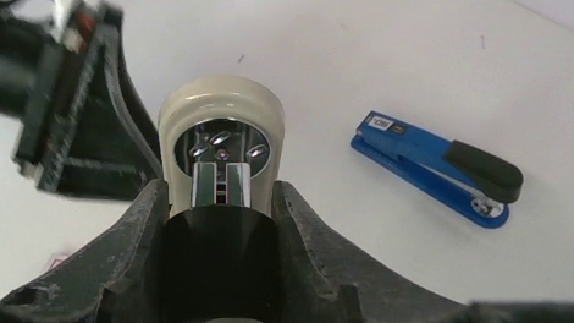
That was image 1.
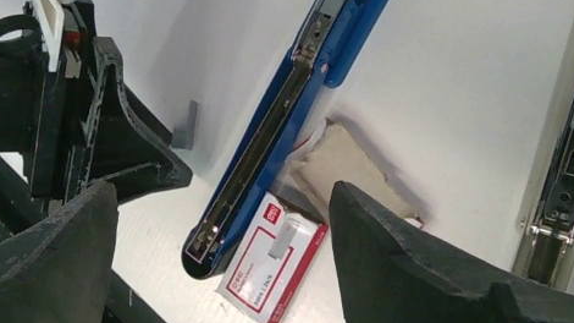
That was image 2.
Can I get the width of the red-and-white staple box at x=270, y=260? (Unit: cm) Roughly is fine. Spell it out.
Four centimetres.
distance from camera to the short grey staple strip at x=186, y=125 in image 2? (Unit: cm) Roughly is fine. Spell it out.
Thirty-seven centimetres.
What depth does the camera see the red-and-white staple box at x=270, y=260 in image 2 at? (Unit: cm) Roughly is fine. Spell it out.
Thirty centimetres.
